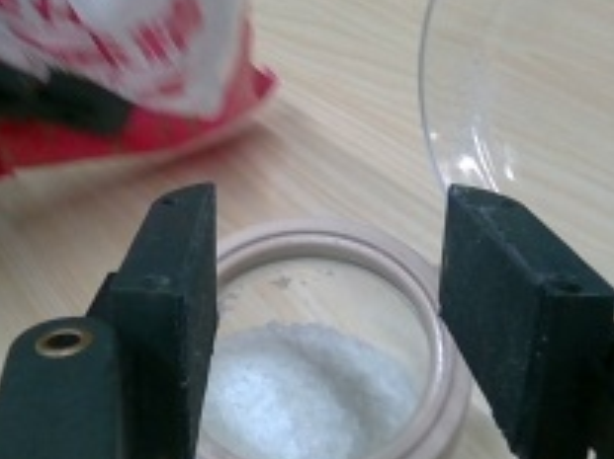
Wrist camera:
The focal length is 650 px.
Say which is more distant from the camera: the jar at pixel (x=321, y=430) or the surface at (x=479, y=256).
the jar at pixel (x=321, y=430)
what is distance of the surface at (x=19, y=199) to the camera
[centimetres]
about 32.5 cm
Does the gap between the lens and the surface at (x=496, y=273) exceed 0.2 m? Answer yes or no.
no
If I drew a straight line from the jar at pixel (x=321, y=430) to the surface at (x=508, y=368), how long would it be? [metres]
about 0.090 m
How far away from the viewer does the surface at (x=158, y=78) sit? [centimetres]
about 24.0 cm
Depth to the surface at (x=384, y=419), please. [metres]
about 0.164 m
